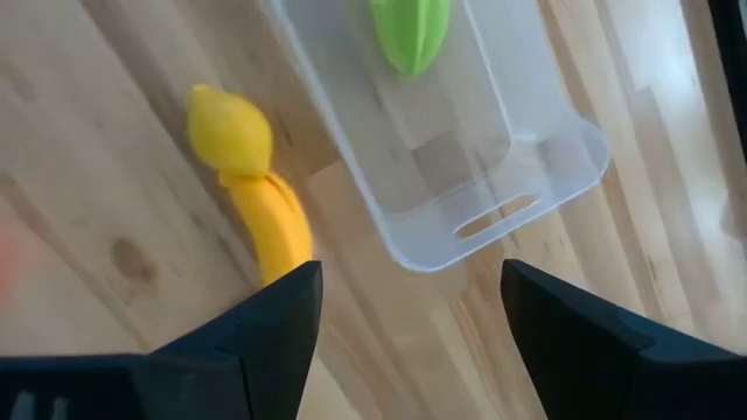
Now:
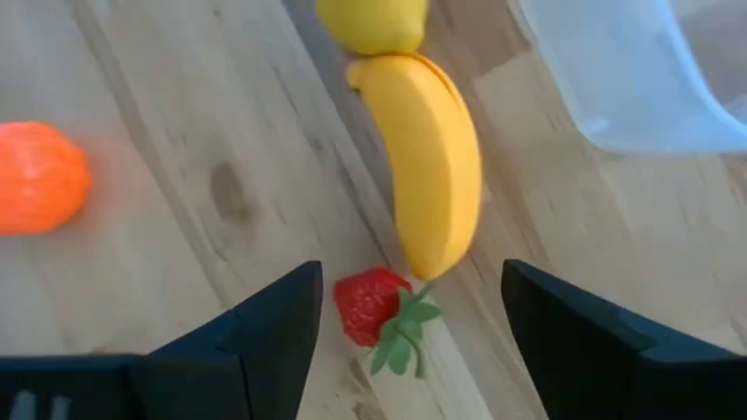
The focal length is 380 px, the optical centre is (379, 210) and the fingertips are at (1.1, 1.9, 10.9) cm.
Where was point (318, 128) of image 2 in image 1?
[198, 211]
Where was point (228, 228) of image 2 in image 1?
[132, 284]
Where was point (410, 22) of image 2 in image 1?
[261, 162]
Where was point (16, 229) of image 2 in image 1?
out of view
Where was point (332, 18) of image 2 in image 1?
[204, 148]
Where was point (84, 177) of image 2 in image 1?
out of view
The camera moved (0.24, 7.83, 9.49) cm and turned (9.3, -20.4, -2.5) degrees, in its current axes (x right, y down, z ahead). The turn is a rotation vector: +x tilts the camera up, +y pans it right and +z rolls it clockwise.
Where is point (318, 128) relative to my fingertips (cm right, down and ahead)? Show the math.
Match in image 1: (198, 211)
Lens distortion: small
With the camera's turn undone = (198, 211) rotated by (-9.3, 20.4, 2.5) degrees = (343, 266)
Disparity in y = 266 − 128 = 138 px
Pixels from centre = 266 − 210 = 56 px
Depth = (focal length × move down − pixels from centre × move ahead) / disparity = (380 × 7.83 − 56 × 9.49) / 138 = (2975.4 − 531.44) / 138 = 2443.96 / 138 = 17.7 cm
Right of the camera = (x − centre x) × depth / focal length = (318 − 379) × 17.7 / 380 = -2.8 cm
Down from the camera = (y − centre y) × depth / focal length = (128 − 210) × 17.7 / 380 = -3.8 cm
Offset = (right, down, depth) − fingertips = (-2.8, -3.8, 17.7) − (1.1, 1.9, 10.9) = (-3.9, -5.7, 6.8) cm
Between the fingers? no
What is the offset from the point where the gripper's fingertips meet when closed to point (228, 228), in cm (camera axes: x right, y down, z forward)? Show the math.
Match in image 1: (132, 284)
Lens distortion: small
With the camera's turn undone = (132, 284) rotated by (-9.3, 20.4, 2.5) degrees = (285, 328)
Disparity in y = 328 − 228 = 100 px
Pixels from centre = 328 − 210 = 118 px
Depth = (focal length × move down − pixels from centre × move ahead) / disparity = (380 × 7.83 − 118 × 9.49) / 100 = (2975.4 − 1119.82) / 100 = 1855.58 / 100 = 18.6 cm
Right of the camera = (x − centre x) × depth / focal length = (228 − 379) × 18.6 / 380 = -7.4 cm
Down from the camera = (y − centre y) × depth / focal length = (228 − 210) × 18.6 / 380 = 0.9 cm
Offset = (right, down, depth) − fingertips = (-7.4, 0.9, 18.6) − (1.1, 1.9, 10.9) = (-8.5, -1.0, 7.7) cm
Between the fingers? no
